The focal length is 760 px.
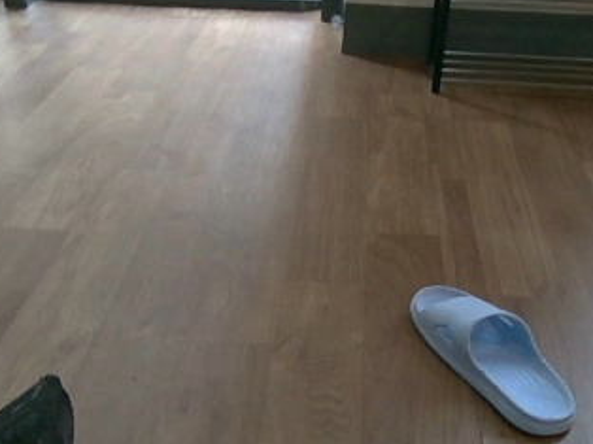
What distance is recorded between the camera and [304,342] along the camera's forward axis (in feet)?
2.839

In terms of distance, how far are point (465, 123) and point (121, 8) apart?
1.137 m

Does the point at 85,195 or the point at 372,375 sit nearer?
the point at 372,375

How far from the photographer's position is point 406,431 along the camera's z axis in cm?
74.9

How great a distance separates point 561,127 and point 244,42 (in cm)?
80.1

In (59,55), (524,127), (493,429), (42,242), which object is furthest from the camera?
(59,55)

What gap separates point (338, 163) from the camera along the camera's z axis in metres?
1.270

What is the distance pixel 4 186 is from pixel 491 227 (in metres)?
0.754

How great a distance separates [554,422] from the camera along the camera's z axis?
743mm

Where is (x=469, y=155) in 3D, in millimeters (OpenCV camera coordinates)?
(296, -113, 1294)

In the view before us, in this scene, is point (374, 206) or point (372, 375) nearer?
point (372, 375)

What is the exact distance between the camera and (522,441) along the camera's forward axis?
0.739 metres

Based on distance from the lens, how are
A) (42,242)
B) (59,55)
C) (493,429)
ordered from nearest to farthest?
(493,429), (42,242), (59,55)

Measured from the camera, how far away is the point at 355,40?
172.9 cm

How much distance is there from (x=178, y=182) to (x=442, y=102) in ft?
1.934

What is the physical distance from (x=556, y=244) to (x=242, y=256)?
17.26 inches

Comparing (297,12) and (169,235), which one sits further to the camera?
(297,12)

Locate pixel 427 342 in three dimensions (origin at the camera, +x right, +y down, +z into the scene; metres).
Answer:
(0.152, 0.140, 0.868)

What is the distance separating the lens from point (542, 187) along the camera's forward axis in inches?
47.22

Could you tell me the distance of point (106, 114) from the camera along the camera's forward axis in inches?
56.94

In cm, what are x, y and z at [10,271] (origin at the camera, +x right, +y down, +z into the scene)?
(-37.4, 6.5, 98.6)

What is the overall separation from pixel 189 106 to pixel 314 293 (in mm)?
665

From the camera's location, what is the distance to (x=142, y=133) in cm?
137.6
